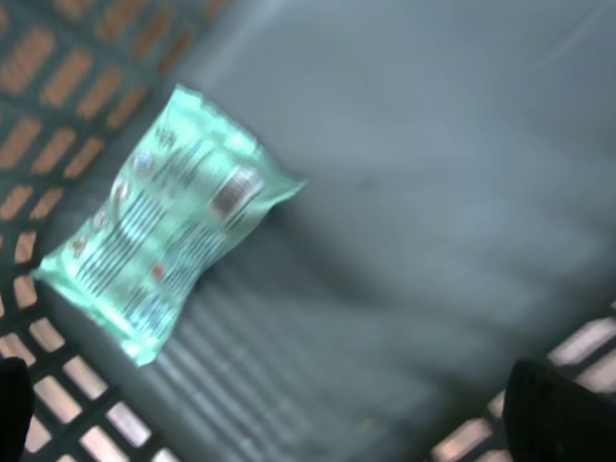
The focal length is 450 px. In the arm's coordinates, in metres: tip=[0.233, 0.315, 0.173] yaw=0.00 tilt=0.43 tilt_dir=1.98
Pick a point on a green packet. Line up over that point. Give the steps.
Green packet: pixel (197, 188)
Where the gripper would land: (311, 270)
Offset right in the image ≈ -0.057 m
Offset up in the image ≈ 0.045 m
Image right, in the arm's axes = (cos(yaw), sin(yaw)) = (cos(0.00), sin(0.00)) = (1.000, 0.000)
Image up, in the arm's axes = (-sin(yaw), cos(yaw)) = (0.000, 1.000)
Move = offset right · image right + offset up · image up = -0.057 · (1.000, 0.000) + 0.045 · (0.000, 1.000) = (-0.057, 0.045) m
Target = tip + move = (0.233, 0.315) + (-0.057, 0.045) = (0.176, 0.360) m
Length of the move = √((-0.057)² + 0.045²) = 0.073 m
Already lined up (within 0.02 m)? 0.073 ≥ 0.02, so no
